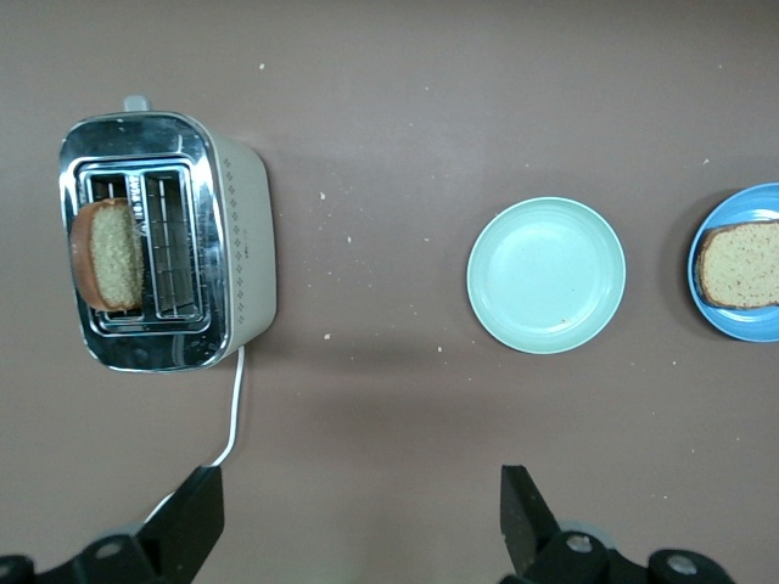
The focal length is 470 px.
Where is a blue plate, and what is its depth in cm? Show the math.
Location: (548, 260)
Endpoints: (468, 275), (625, 275)
Size in the image = 625 - 468 = 157 px
Real size ~ 19.7 cm
Depth = focal length * real size / size in the image = 470 * 19.7 / 157 = 59.0 cm
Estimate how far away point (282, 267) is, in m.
0.626
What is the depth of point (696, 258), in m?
0.597
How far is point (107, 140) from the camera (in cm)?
43.0
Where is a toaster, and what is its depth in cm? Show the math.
Location: (192, 185)
Endpoints: (158, 111), (180, 370)
Size in the image = sqrt((180 - 158)**2 + (370 - 111)**2) = 260 px
Real size ~ 24.4 cm
Depth = focal length * real size / size in the image = 470 * 24.4 / 260 = 44.1 cm
